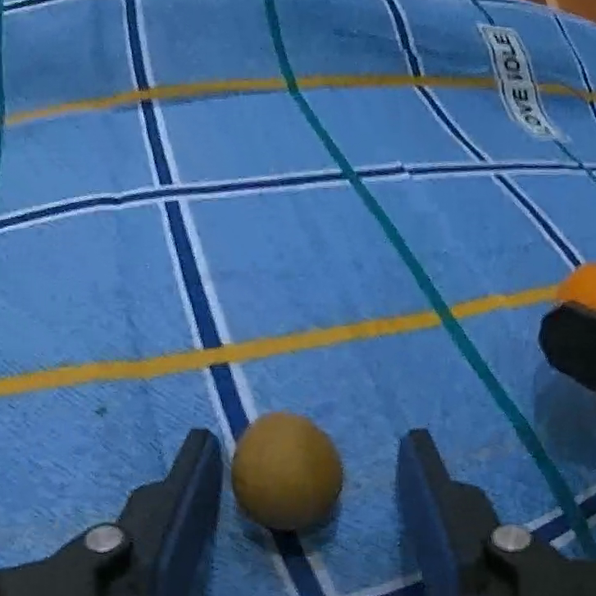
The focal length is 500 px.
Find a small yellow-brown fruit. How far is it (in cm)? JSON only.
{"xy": [288, 470], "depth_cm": 10.6}
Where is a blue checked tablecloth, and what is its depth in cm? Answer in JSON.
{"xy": [239, 166], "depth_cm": 20.4}
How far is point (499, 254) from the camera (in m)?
0.189
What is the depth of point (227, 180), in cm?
19.7
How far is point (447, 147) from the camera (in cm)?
23.6
